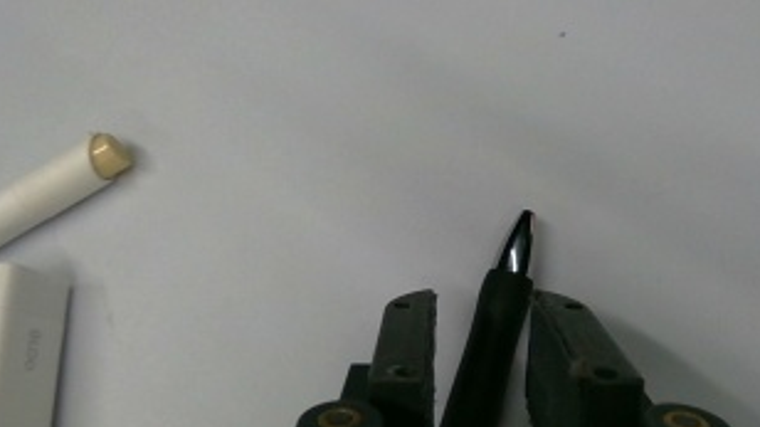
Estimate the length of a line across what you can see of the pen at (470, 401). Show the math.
Physical size ≈ 1.1 cm
Edges: (451, 396), (498, 410)
Size in the image = √((498 - 451)² + (410 - 396)²) = 49 px
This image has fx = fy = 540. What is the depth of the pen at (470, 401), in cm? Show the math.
Depth = focal length × physical size / size in the image = 540 × 1.1 / 49 = 12.1 cm
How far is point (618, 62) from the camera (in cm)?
13.9
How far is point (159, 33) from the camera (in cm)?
16.5
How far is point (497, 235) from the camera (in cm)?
13.3
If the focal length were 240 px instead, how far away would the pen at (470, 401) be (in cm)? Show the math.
Depth = focal length × physical size / size in the image = 240 × 1.1 / 49 = 5.4 cm
